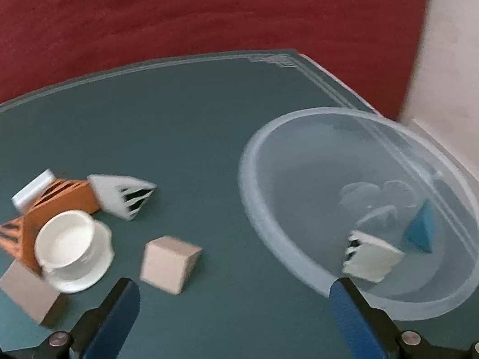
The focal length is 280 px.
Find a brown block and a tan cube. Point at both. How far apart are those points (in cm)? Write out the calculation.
Brown block: at (31, 294), depth ≈ 14.8 cm
Tan cube: at (169, 264), depth ≈ 17.4 cm
Offset in the image plane ≈ 10.4 cm
Depth offset = 17.4 - 14.8 = 2.6 cm
Distance = √(offset in the image plane² + depth offset²) = √(10.4² + 2.6²) = 10.7 cm
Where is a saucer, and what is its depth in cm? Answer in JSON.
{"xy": [102, 257], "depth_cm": 18.4}
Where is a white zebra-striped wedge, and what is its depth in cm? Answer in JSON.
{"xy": [371, 260], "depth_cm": 16.8}
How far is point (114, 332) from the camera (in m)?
0.08
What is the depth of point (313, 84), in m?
0.40
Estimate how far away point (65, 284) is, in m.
0.17
